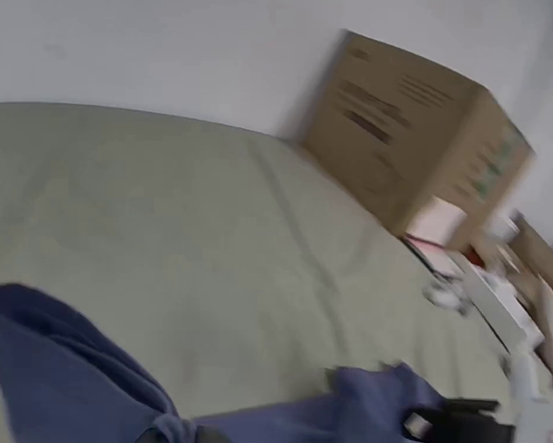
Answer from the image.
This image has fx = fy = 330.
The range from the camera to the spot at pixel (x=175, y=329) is 35.5 centimetres.
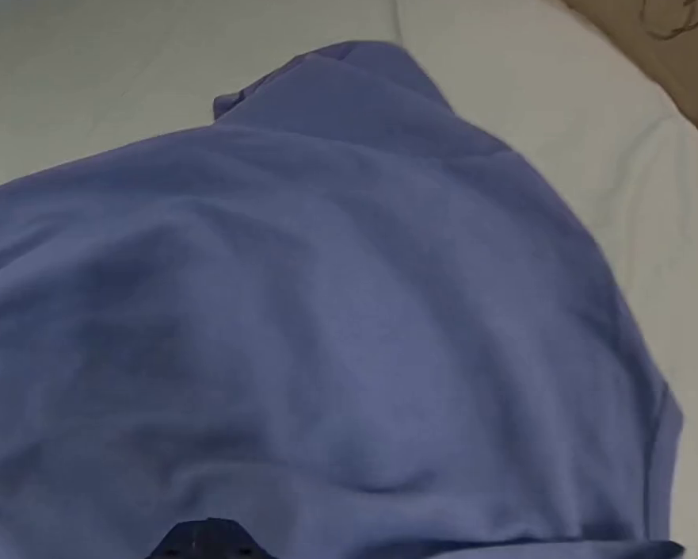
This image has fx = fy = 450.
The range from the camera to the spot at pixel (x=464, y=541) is 14.7 centimetres.
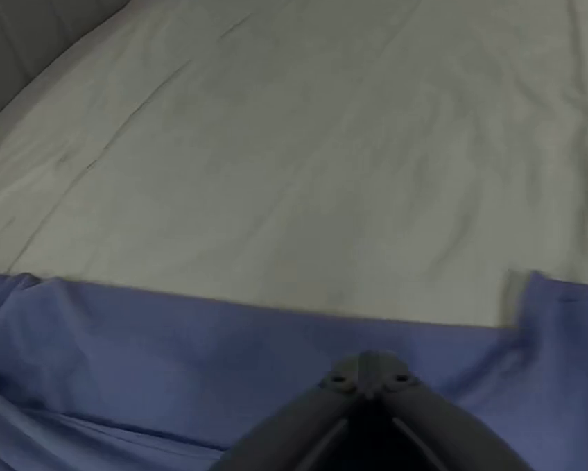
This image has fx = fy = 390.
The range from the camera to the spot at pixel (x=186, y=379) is 21.5 centimetres.
